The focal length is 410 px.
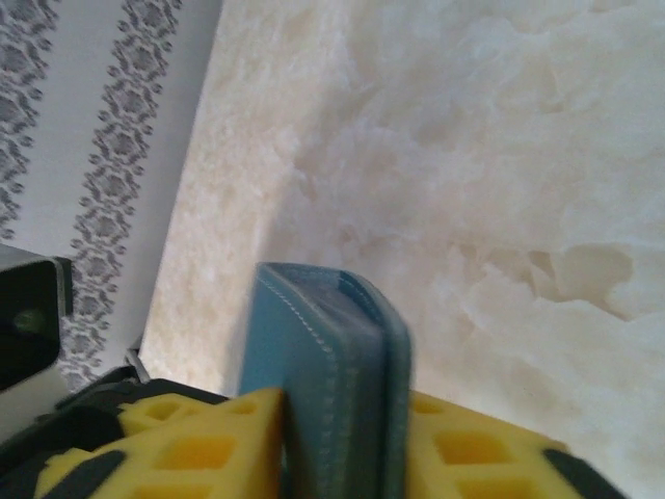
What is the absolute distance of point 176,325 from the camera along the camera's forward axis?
49.5cm

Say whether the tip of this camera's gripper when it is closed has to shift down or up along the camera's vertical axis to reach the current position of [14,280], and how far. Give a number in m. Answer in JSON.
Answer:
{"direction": "up", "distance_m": 0.027}

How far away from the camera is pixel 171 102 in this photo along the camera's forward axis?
59.0 centimetres

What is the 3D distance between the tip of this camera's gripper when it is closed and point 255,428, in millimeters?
27

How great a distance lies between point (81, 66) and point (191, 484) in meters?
0.615

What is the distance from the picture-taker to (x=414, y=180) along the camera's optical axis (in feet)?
0.801

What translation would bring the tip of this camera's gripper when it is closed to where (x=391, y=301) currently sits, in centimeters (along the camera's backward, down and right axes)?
(-15.1, -0.7, 3.4)

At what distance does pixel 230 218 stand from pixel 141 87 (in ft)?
0.937

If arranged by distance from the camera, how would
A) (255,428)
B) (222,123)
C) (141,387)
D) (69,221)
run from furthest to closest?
1. (69,221)
2. (222,123)
3. (141,387)
4. (255,428)

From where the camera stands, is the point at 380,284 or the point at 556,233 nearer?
the point at 556,233

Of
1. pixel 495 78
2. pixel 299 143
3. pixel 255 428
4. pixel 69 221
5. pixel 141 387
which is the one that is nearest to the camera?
pixel 255 428

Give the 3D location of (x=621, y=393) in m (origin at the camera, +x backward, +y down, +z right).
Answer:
(-0.151, 0.052, 0.108)

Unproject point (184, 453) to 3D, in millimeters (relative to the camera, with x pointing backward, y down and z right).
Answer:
(-70, 35, -26)

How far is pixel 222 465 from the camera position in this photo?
6.7 cm

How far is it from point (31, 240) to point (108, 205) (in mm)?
102

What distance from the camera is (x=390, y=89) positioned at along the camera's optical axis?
0.886 ft

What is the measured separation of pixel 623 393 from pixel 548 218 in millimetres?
75

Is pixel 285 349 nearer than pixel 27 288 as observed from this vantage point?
Yes

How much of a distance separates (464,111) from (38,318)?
0.218 metres

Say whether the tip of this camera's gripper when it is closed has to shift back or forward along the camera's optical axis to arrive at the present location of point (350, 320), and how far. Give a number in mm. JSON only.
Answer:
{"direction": "back", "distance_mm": 18}

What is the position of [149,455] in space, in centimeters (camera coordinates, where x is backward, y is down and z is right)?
(-6.2, 3.1, -2.8)

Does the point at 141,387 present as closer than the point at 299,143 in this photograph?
Yes

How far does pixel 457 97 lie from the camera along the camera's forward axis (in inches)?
8.98

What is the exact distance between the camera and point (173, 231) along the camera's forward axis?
556 millimetres

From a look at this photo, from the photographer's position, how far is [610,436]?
0.152m

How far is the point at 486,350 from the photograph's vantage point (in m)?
0.194

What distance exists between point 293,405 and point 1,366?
0.367ft
